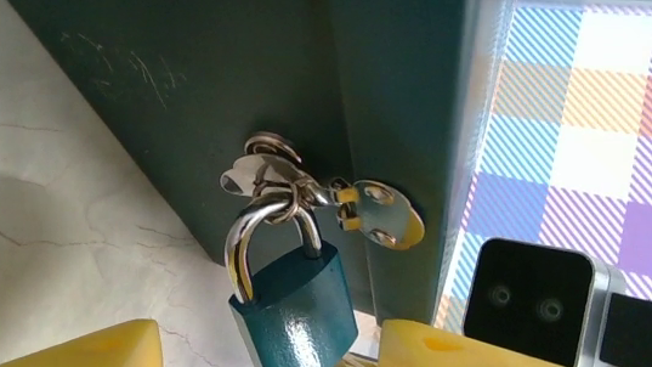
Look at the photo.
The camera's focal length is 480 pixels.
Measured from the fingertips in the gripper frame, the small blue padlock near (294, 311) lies 0.5 cm right, 0.4 cm up and 0.5 cm forward.
